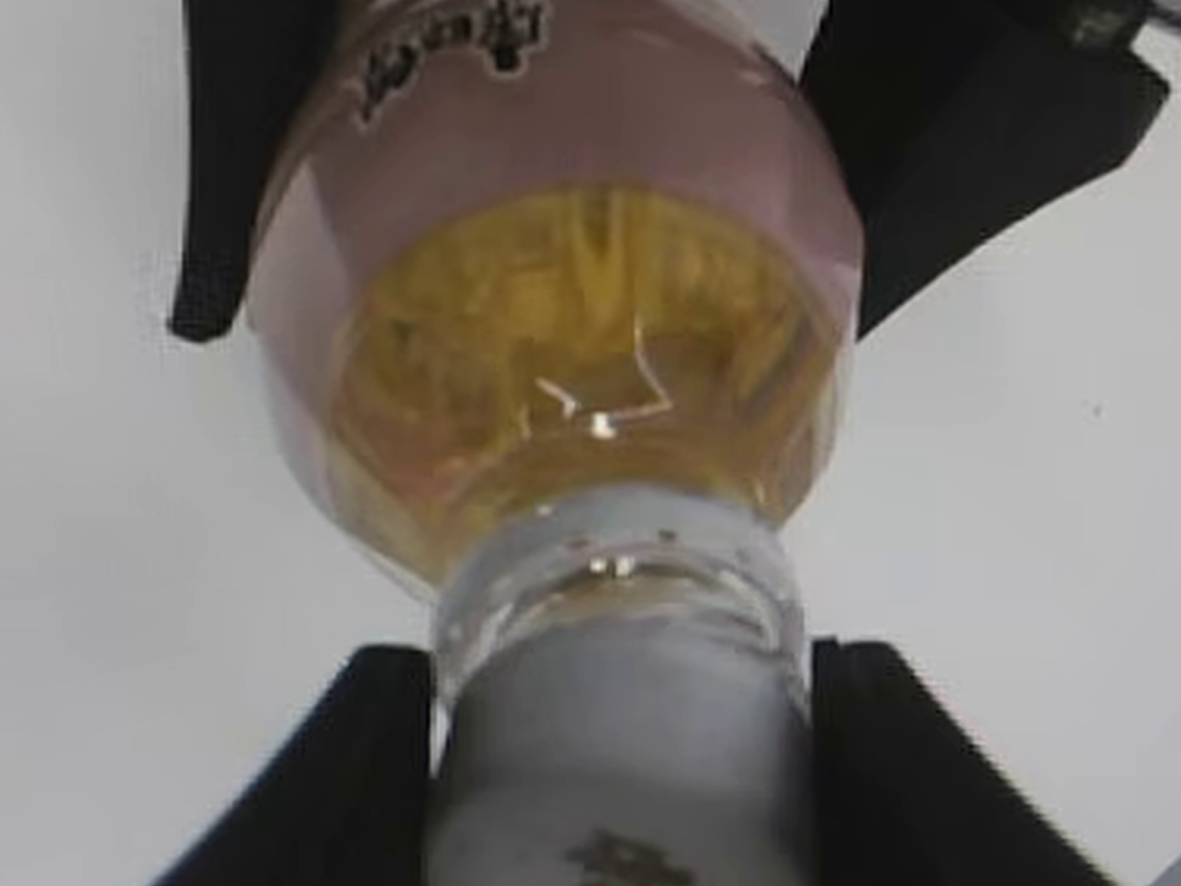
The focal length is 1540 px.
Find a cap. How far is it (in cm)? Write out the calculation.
Pixel: (617, 849)
Edges: (431, 816), (808, 816)
Span in pixels = 808 - 431 = 377 px
Physical span ≈ 2.6 cm
Depth = focal length * physical span / span in pixels = 1540 * 2.6 / 377 = 10.6 cm
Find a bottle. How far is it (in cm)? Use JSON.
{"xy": [554, 300], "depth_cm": 13.1}
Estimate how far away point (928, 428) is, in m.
0.396
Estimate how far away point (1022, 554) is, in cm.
42.4
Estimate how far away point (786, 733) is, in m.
0.110
